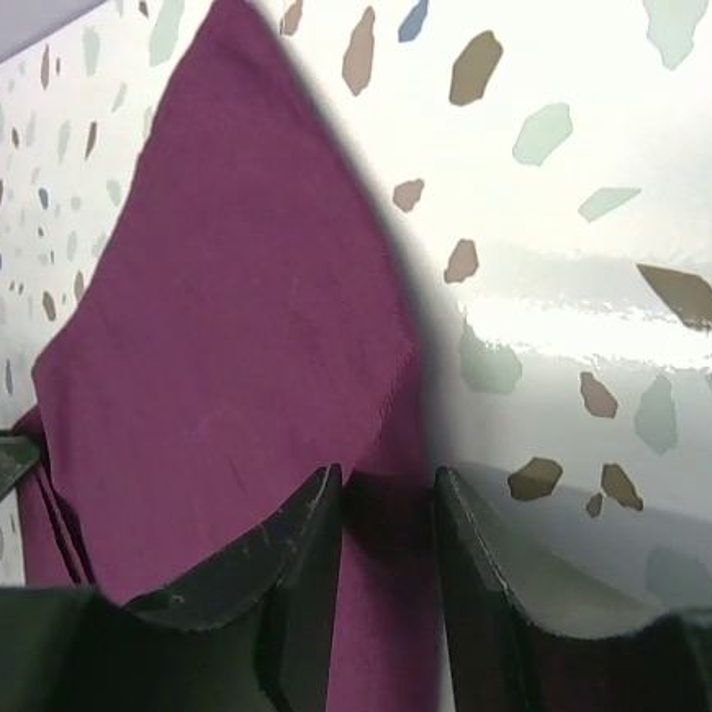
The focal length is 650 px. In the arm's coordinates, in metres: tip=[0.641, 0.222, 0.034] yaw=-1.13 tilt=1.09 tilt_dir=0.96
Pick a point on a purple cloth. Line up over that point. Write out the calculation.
Purple cloth: at (234, 356)
Going straight down, the gripper lands at: (400, 478)
Gap right in the image ≈ -0.075 m
Gap up in the image ≈ 0.033 m
Image right, in the arm's axes = (cos(yaw), sin(yaw)) = (cos(-1.13), sin(-1.13)) = (0.427, -0.904)
Image up, in the arm's axes = (-sin(yaw), cos(yaw)) = (0.904, 0.427)
Move = gap right × image right + gap up × image up = -0.075 × (0.427, -0.904) + 0.033 × (0.904, 0.427) = (-0.002, 0.082) m
New position = tip + move = (0.641, 0.222) + (-0.002, 0.082) = (0.639, 0.304) m
Length of the move = √((-0.002)² + 0.082²) = 0.082 m
Already lined up (within 0.02 m)? 0.082 ≥ 0.02, so no
